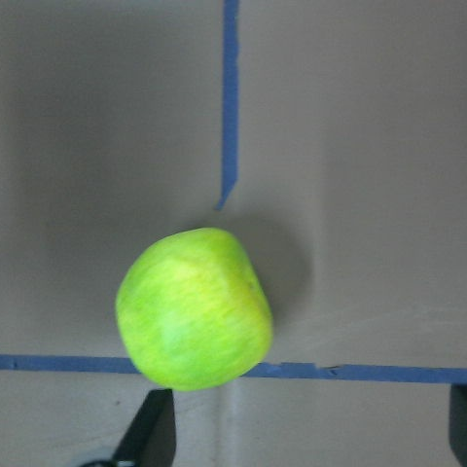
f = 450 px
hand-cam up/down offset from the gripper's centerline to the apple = Up by 1.0 cm.
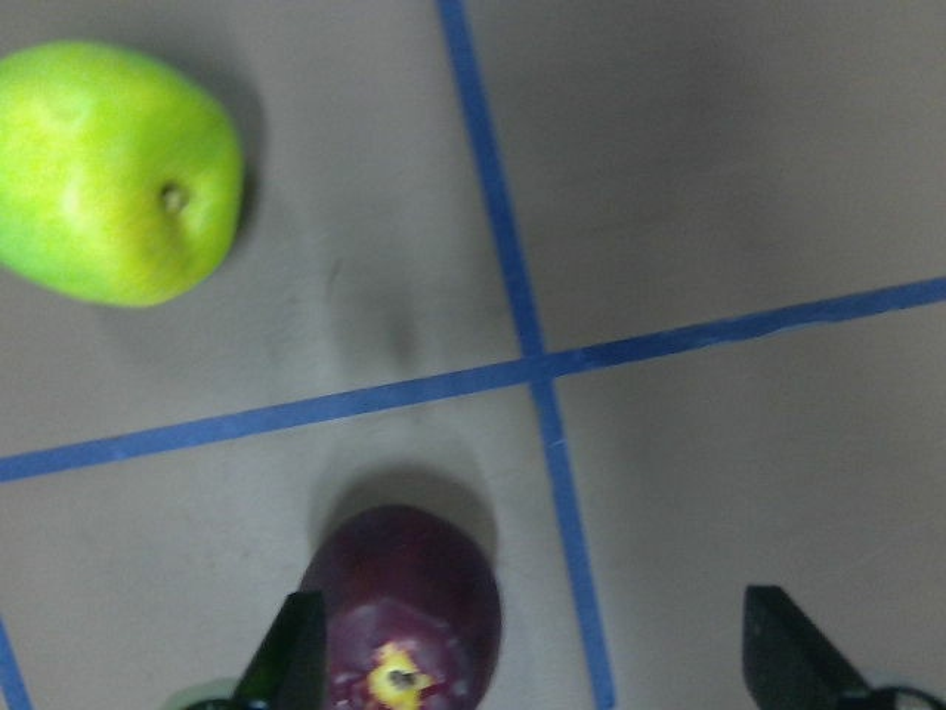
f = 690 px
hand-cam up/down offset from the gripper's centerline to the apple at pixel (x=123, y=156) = Up by 10.9 cm.
